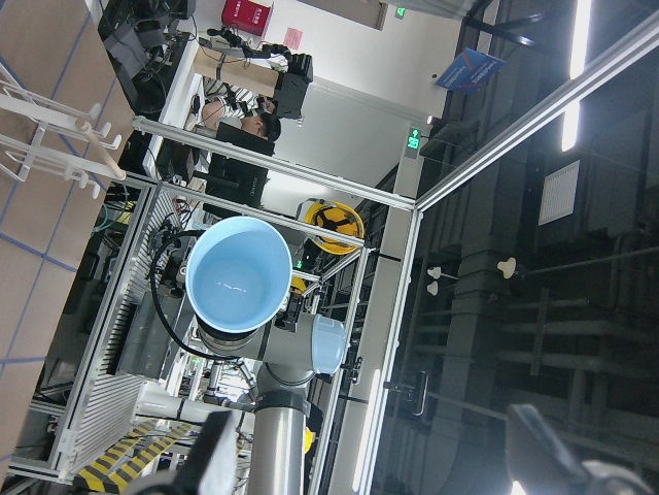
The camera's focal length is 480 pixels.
<question>Is point 175,80 more distant from the camera than 4000 millimeters? Return a boolean.</question>
<answer>False</answer>
<question>From where the camera stands, is point 66,474 or point 242,336 closer?</question>
<answer>I'd say point 242,336.</answer>
<question>Please tell me the depth of point 587,74 as seen from the camera.</question>
<answer>Depth: 795 millimeters.</answer>
<question>which one closer to camera, point 269,277 or point 25,235?</question>
<answer>Point 269,277.</answer>
